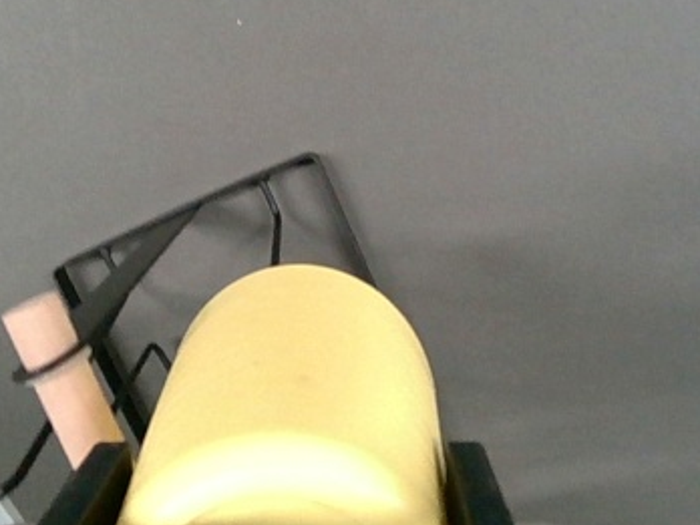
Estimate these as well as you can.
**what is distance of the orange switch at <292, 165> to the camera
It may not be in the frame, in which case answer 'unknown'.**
unknown

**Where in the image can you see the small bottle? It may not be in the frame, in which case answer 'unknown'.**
unknown

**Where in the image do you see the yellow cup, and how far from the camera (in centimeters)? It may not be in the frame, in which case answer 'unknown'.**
<288, 411>, 13.4 cm

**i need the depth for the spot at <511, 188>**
Roughly 35.4 cm.

